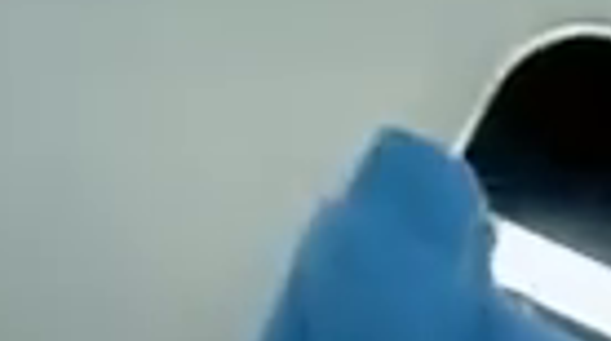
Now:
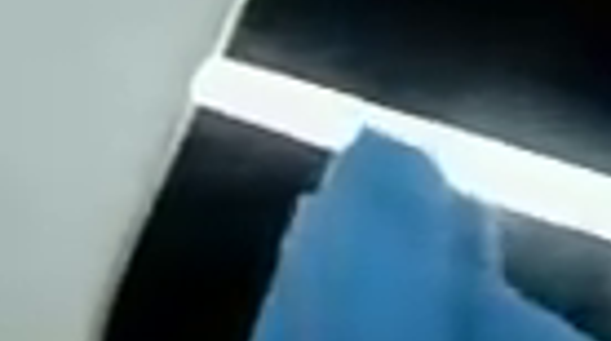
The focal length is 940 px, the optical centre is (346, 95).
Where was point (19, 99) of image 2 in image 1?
out of view
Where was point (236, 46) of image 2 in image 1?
out of view
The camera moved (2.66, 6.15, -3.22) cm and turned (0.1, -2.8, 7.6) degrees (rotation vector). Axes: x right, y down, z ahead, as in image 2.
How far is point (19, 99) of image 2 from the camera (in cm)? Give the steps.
Same point in image 1: out of view, so can't triangulate
Estimated depth ≈ 19.3 cm
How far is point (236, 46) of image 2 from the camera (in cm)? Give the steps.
Same point in image 1: out of view, so can't triangulate
Estimated depth ≈ 17.1 cm
